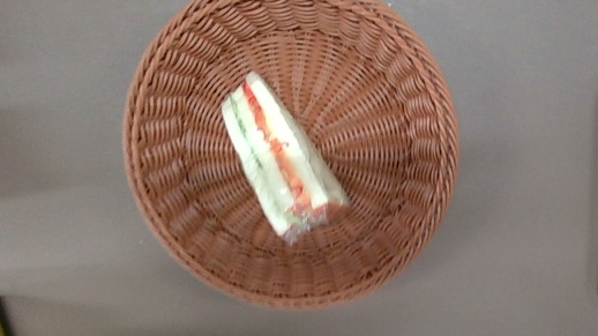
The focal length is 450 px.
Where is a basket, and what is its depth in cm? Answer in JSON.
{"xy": [180, 223], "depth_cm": 42.7}
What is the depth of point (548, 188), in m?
0.46
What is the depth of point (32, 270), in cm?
48.2
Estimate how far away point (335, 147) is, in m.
0.42
